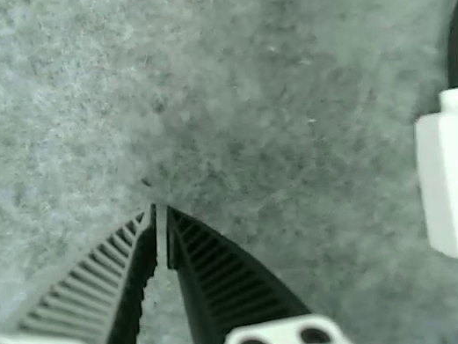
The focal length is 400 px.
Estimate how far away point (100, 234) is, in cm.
14.3
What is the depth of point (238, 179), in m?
0.144
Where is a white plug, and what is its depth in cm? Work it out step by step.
Location: (449, 135)
Edge pixels: (449, 90), (449, 255)
Span in the image = 255 − 90 = 165 px
Real span ≈ 5.6 cm
Depth = focal length × real span ÷ span in the image = 400 × 5.6 ÷ 165 = 13.6 cm
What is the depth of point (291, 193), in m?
0.145
